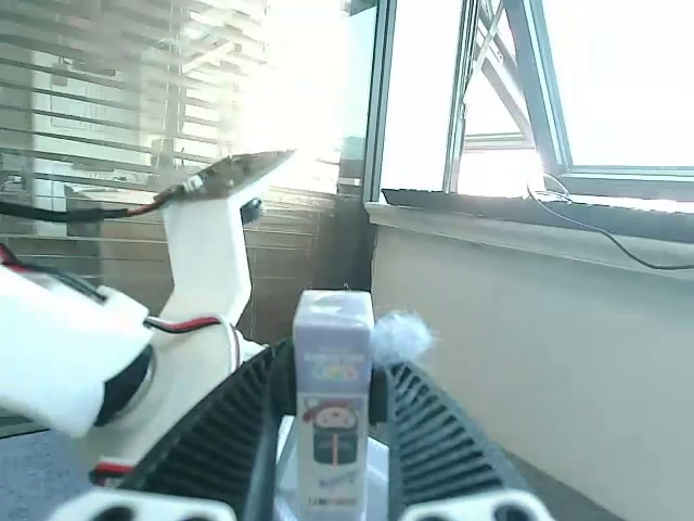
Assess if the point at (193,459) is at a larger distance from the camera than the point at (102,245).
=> no
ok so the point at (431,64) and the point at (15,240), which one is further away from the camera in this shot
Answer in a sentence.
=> Of the point at (431,64) and the point at (15,240), the more distant from the viewpoint is the point at (431,64).
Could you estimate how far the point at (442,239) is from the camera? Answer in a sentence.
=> In this image, the depth of the point at (442,239) is roughly 62.5 cm.
